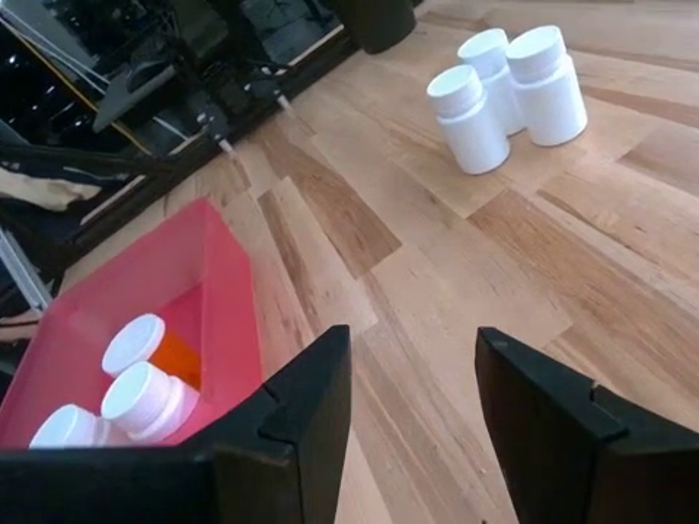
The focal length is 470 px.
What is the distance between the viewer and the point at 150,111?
1176mm

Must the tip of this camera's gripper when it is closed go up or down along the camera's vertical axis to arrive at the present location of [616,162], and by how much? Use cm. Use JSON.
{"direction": "up", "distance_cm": 8.2}

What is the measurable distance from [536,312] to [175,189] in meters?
0.61

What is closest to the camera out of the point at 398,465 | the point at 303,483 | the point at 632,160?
the point at 303,483

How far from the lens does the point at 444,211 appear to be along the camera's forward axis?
346mm

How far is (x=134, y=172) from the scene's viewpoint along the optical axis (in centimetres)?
72.6

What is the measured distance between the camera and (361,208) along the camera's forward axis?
0.41m

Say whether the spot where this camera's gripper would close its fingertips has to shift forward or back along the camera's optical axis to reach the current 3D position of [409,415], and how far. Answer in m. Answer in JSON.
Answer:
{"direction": "forward", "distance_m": 0.141}

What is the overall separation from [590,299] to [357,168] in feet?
0.92

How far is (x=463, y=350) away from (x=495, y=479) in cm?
7.2

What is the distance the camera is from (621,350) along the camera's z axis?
0.693 ft

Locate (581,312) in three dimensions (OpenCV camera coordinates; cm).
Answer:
(12.0, 2.6, 23.5)

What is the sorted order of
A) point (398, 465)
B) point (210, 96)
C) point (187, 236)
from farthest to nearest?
point (210, 96) → point (187, 236) → point (398, 465)

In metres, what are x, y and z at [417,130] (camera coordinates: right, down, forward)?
(0.066, -0.128, 0.452)

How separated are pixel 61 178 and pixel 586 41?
1.60 metres

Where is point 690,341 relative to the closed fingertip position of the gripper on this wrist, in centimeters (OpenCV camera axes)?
(13.4, 1.7, 8.8)

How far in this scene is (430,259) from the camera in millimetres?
321

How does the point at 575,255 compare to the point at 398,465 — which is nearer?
the point at 398,465

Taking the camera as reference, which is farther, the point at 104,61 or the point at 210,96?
the point at 104,61

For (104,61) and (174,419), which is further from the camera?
(104,61)

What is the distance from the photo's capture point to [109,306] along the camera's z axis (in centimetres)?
46.1

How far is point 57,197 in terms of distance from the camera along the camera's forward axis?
1486 mm

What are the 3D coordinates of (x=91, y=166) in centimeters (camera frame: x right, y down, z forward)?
(-38.1, -14.1, 71.1)

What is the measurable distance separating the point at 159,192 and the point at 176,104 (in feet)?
1.74

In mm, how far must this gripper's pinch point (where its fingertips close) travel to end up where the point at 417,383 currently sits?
161

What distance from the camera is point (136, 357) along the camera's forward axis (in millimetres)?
302

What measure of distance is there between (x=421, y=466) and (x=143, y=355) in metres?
0.18
